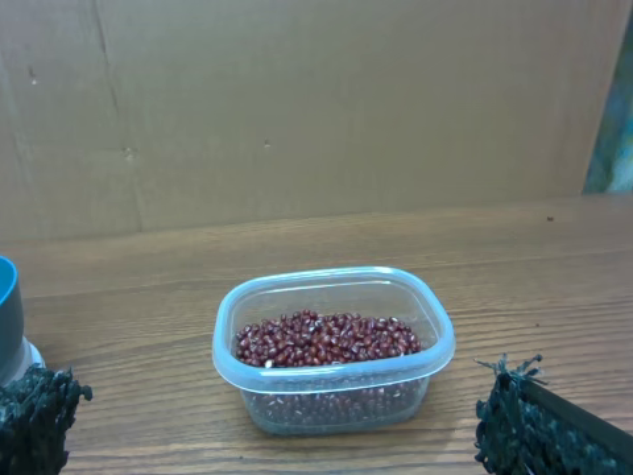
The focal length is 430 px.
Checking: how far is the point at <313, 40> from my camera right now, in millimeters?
approx. 541 mm

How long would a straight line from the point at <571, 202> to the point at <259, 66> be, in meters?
approx. 0.485 m

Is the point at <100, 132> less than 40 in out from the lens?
yep

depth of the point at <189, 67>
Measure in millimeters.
approx. 536 mm

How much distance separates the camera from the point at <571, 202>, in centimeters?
approx. 64.6 cm

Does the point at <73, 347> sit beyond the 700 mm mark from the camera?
nope

